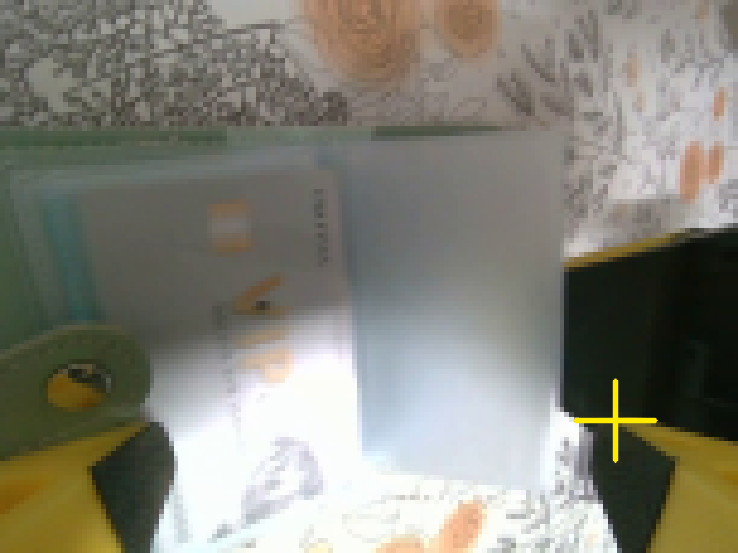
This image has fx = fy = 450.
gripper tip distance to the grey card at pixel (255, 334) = 3.9 cm
